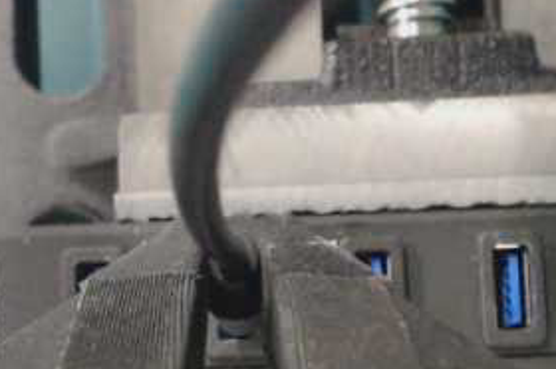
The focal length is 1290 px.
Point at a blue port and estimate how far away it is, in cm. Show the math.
Location: (511, 254)
Edge pixels: (509, 244), (515, 327)
Size in the image = √((515 − 509)² + (327 − 244)²) = 83 px
Physical size ≈ 1.3 cm
Depth = focal length × physical size / size in the image = 1290 × 1.3 / 83 = 20.2 cm
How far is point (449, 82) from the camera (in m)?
0.204
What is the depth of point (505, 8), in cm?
22.6
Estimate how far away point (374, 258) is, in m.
0.193
